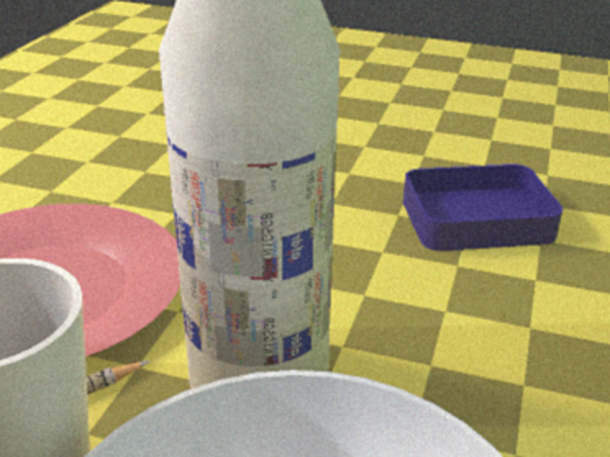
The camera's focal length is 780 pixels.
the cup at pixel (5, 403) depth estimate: 283 millimetres
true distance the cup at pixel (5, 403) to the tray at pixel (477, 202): 396 millimetres
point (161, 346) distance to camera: 449 millimetres
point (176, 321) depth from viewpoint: 468 millimetres
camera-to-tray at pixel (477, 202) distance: 588 millimetres
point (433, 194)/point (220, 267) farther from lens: point (433, 194)
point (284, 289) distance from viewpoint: 356 millimetres
